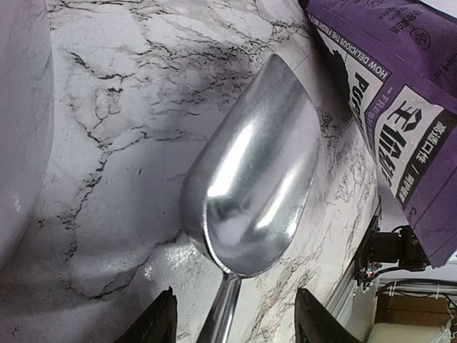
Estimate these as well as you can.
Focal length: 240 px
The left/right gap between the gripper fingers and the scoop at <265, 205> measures 1.4 centimeters to the right.
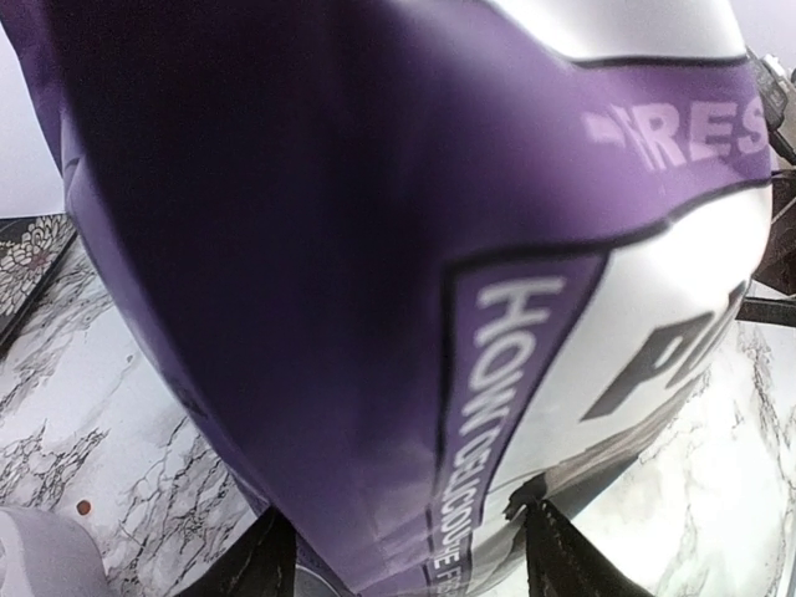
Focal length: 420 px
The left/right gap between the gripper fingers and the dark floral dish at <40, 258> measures 35.1 centimeters to the left.
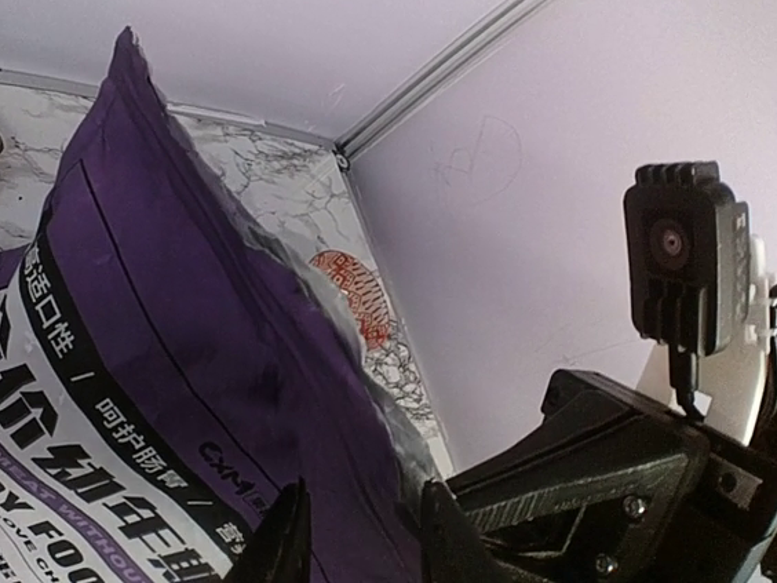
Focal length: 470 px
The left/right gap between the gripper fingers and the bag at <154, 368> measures 5.5 centimeters to the left.
